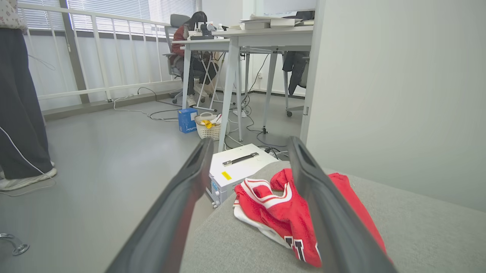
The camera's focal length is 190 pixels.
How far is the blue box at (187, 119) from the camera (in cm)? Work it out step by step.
Actual size ≈ 18.7 cm
Opposite edges: (187, 108), (187, 132)
Size in the image = 132 − 108 = 24 px
Distance = focal length × actual size ÷ size in the image = 190 × 18.7 ÷ 24 = 148.0 cm
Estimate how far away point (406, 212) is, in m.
0.32
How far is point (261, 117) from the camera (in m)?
1.86
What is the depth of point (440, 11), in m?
0.42
